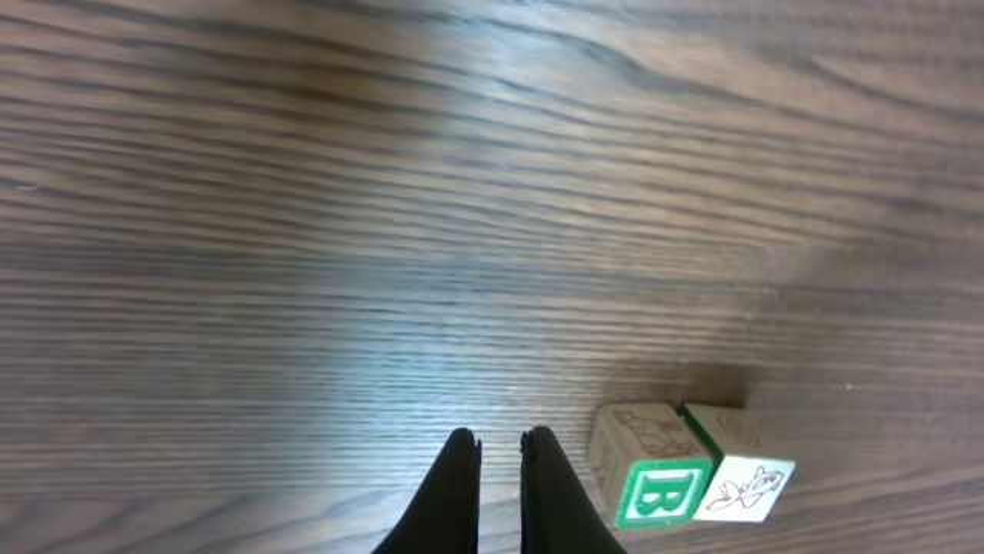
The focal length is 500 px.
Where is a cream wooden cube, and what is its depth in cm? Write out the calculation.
Position in the image: (754, 471)
Endpoints: (738, 410), (738, 520)
Size in pixels = 520 - 410 = 110 px
Actual size ≈ 3.9 cm
Distance from the camera = focal length * actual size / size in pixels = 500 * 3.9 / 110 = 17.7 cm
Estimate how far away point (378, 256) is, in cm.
14.8
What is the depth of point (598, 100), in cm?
14.1
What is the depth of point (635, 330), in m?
0.17
